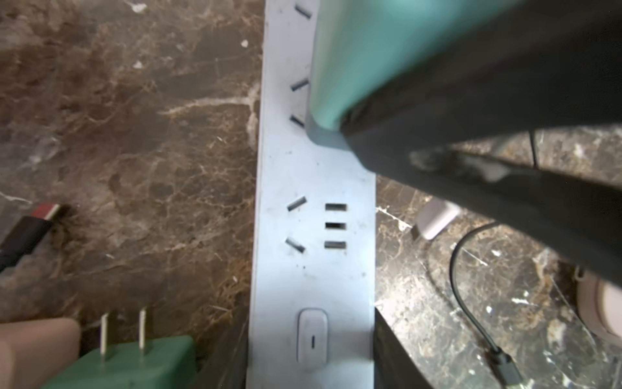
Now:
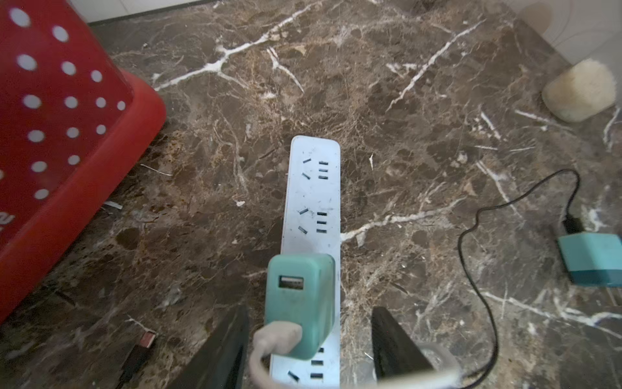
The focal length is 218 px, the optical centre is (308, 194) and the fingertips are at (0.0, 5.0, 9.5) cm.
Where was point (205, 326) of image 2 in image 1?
[109, 185]
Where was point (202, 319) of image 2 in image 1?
[102, 176]
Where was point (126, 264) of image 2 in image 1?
out of view
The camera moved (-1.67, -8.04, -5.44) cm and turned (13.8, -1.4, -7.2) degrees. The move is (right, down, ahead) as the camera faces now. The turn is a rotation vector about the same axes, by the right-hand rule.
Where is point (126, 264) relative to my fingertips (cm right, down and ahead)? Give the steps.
Same point in image 1: out of view, so can't triangulate
Estimated depth ≈ 16.4 cm
Right of the camera ≈ -13.7 cm
Down from the camera ≈ 4.9 cm
Offset = (right, down, depth) - fingertips = (-13.7, 4.9, 16.4) - (0.0, 5.0, 9.5) = (-13.7, -0.1, 6.9) cm
Between the fingers? no
